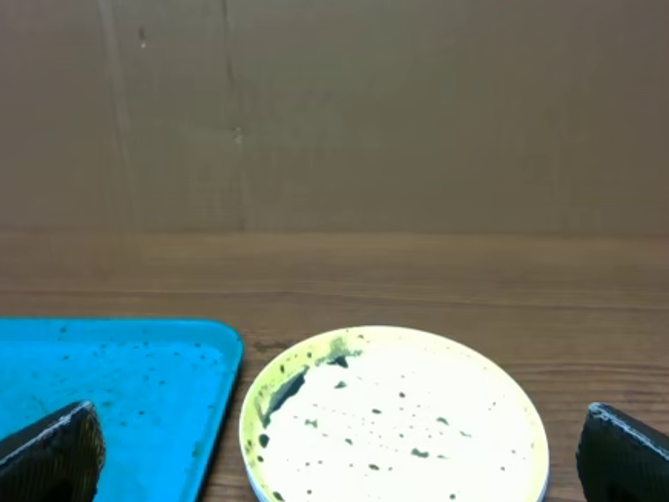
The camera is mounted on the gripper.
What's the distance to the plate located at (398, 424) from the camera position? Around 323 mm
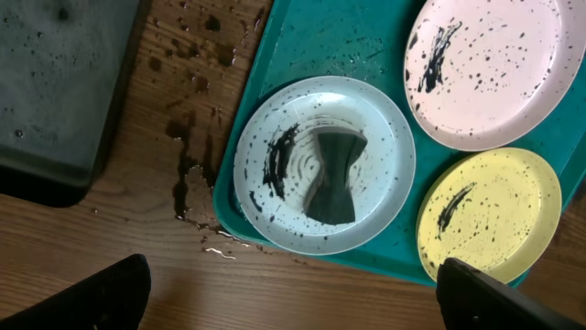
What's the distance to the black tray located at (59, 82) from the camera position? Around 255 mm
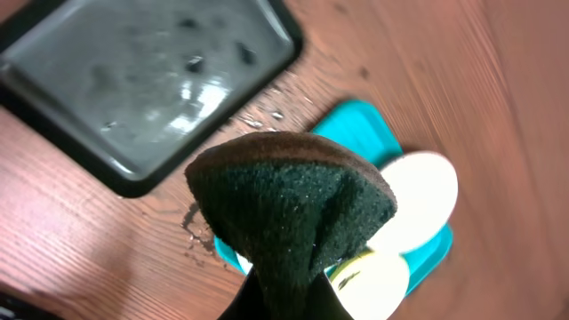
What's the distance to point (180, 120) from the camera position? Around 334 mm
